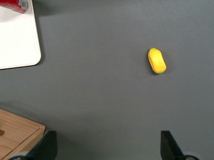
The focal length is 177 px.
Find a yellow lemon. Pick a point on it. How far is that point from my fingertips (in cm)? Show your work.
Where the fingertips would meet: pixel (106, 134), depth ~ 15.5 cm
Yellow lemon: pixel (157, 60), depth ~ 54.6 cm
Forward = object depth - fingertip depth = 54.6 - 15.5 = 39.1 cm
Right of the fingertips ~ 13.1 cm
Down from the fingertips ~ -9.5 cm
Total distance = sqrt(forward**2 + right**2 + down**2) = sqrt(39.1**2 + 13.1**2 + (-9.5)**2) = 42.3 cm
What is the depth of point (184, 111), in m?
0.621
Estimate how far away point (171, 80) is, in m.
0.607
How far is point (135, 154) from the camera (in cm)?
64.4
